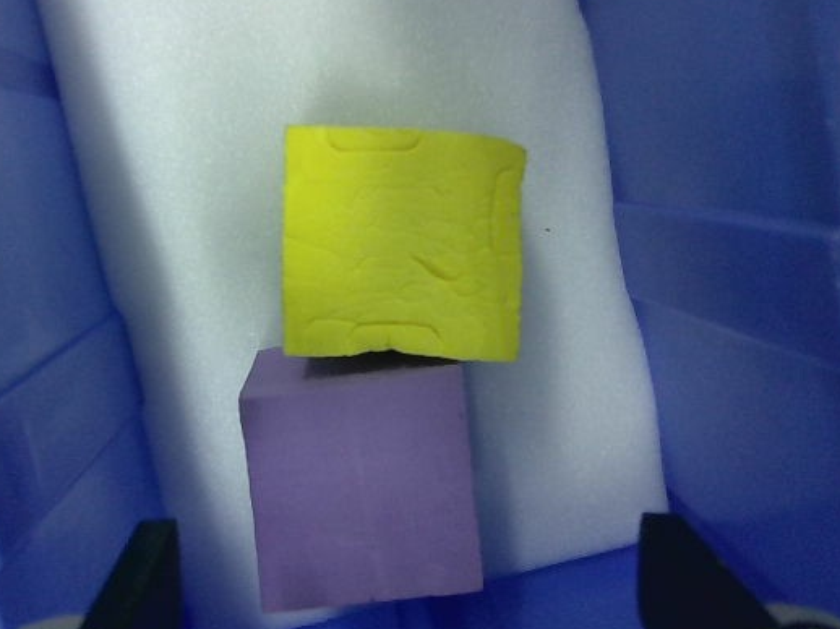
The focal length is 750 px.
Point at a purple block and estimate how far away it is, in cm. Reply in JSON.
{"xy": [364, 482], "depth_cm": 19.1}
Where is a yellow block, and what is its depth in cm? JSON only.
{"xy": [402, 240], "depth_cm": 18.6}
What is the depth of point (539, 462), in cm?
25.3
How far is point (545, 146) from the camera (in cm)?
24.4
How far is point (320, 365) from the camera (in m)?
0.208
